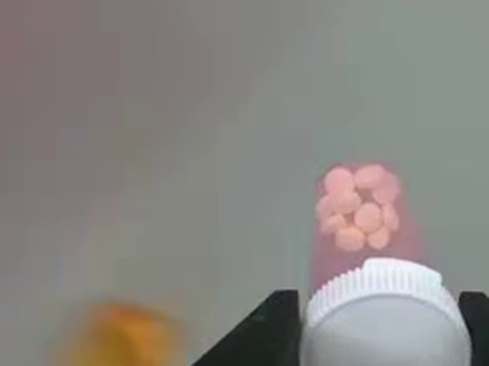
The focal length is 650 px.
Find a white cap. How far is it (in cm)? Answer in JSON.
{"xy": [387, 338], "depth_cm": 9.0}
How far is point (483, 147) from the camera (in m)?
0.256
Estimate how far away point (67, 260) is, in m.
0.246
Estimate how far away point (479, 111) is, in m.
0.251
